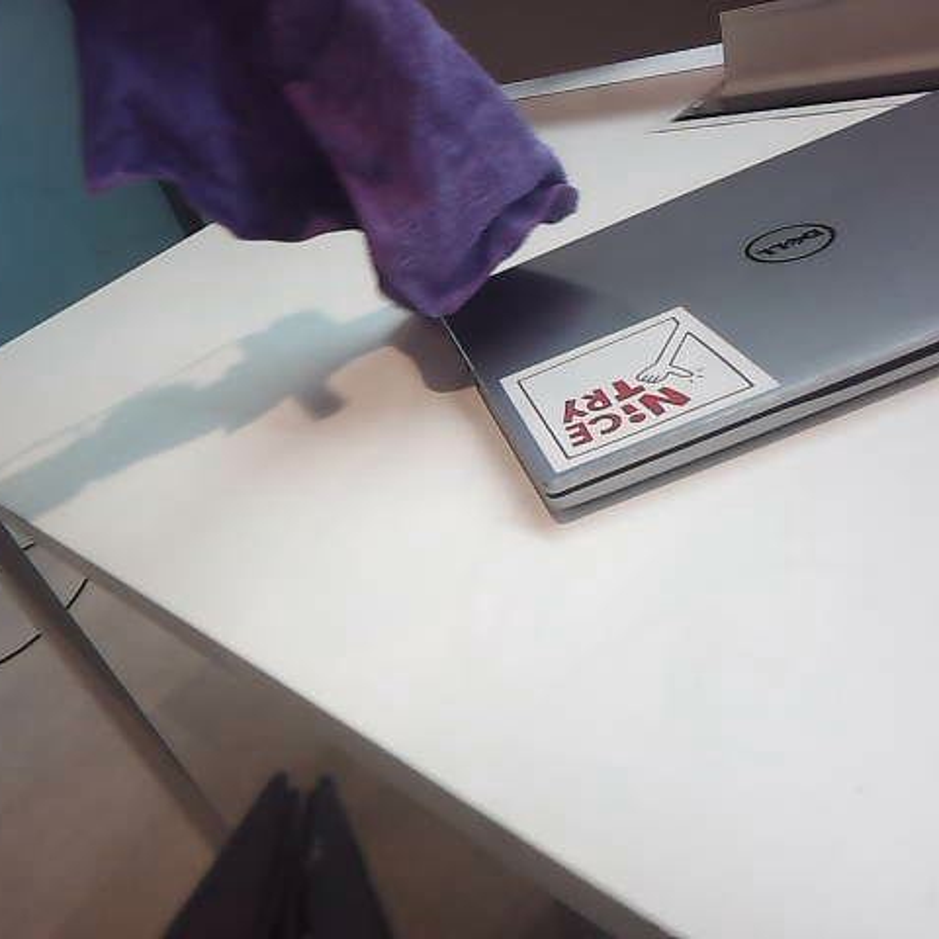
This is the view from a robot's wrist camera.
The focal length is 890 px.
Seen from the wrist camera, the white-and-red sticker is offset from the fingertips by 0.12 m to the right.
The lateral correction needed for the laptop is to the right.
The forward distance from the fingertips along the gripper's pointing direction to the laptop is 0.33 m.
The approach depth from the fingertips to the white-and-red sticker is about 0.29 m.
